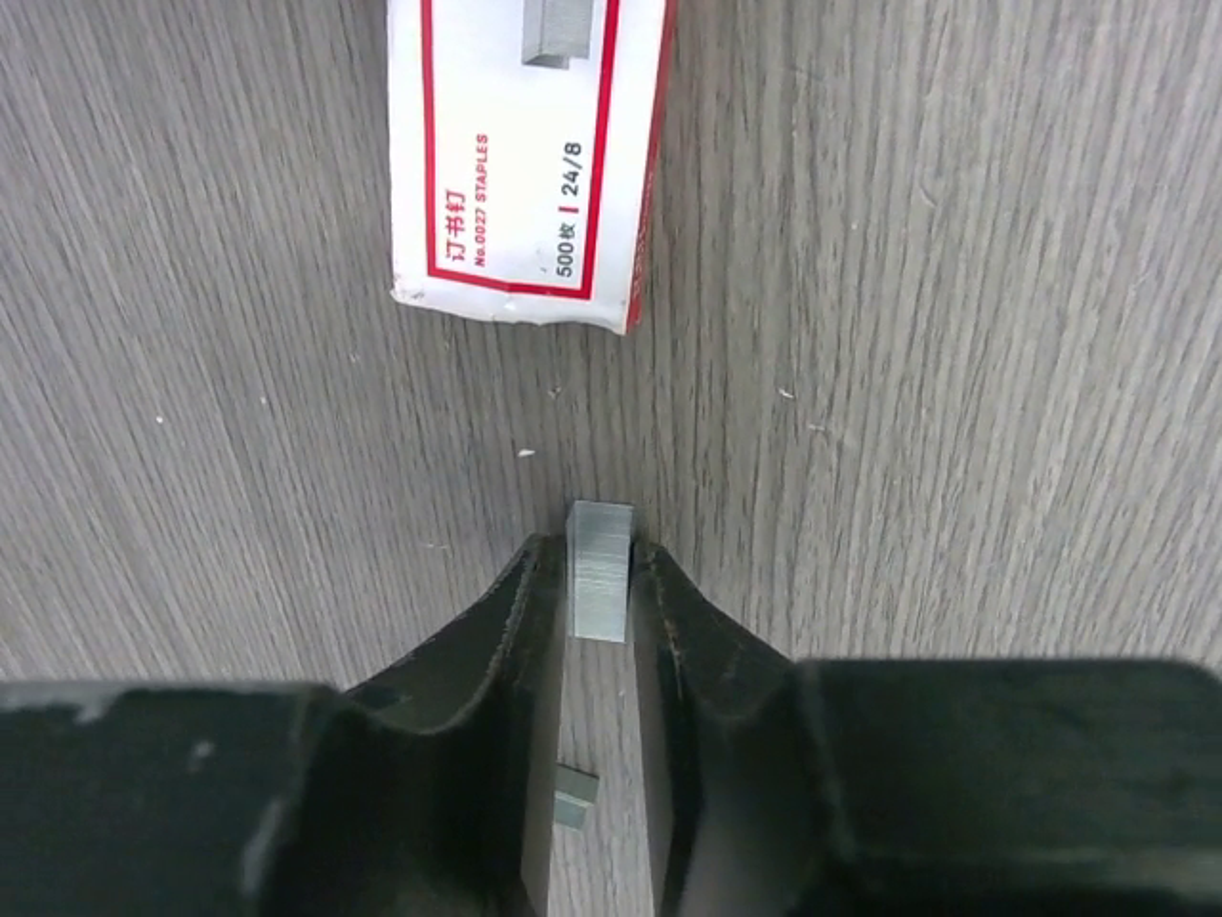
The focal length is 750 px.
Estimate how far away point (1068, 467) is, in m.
0.129
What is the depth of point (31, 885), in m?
0.029
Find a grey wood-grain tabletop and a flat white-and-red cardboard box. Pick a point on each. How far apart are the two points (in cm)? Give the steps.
Grey wood-grain tabletop: at (955, 383), depth ≈ 12.5 cm
Flat white-and-red cardboard box: at (516, 172), depth ≈ 10.6 cm
Offset across the image ≈ 7.6 cm
Depth offset = 12.5 - 10.6 = 1.9 cm
Total distance = √(offset across the image² + depth offset²) = √(7.6² + 1.9²) = 7.8 cm
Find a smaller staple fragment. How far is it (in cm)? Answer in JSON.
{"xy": [575, 793], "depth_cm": 18.8}
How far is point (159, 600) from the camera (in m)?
0.181
